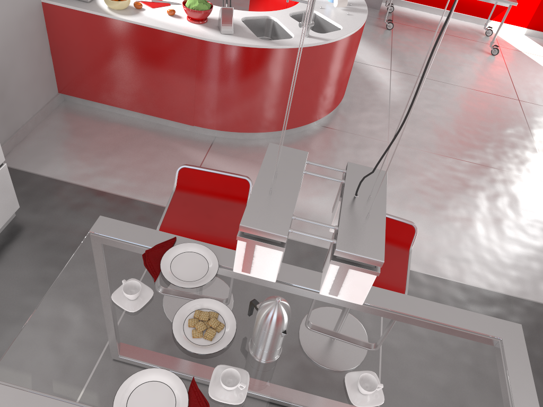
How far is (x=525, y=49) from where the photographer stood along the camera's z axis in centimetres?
655

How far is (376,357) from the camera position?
5.27ft

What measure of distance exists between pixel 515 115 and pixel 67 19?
14.7 ft

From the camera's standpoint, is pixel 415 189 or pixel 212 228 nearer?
pixel 212 228

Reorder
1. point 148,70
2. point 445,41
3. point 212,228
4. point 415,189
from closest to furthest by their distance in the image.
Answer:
point 212,228
point 148,70
point 415,189
point 445,41

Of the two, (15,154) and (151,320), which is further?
(15,154)

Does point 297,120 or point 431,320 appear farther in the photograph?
point 297,120

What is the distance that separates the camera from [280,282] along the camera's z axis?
1.78 metres

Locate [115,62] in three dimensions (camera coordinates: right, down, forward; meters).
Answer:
(-1.22, -1.11, 3.70)

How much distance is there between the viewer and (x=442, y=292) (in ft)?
10.4

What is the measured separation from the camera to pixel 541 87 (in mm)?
5739

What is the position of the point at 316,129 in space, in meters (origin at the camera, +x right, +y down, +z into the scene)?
(0.42, -0.69, 4.36)

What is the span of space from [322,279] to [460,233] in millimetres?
2874

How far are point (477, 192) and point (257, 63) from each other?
2.16 m

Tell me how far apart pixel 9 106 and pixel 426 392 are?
131 inches

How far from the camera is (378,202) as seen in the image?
1.07 metres

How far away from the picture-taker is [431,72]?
18.3 feet

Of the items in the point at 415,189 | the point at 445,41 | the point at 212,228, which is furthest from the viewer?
the point at 445,41

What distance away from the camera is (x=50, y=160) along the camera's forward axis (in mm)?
3525

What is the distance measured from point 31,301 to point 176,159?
153 cm

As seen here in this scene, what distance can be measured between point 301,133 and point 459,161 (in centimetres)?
147

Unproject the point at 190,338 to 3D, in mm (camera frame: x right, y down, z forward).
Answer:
(-267, 447, 1553)

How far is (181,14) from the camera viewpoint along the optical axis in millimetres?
3642
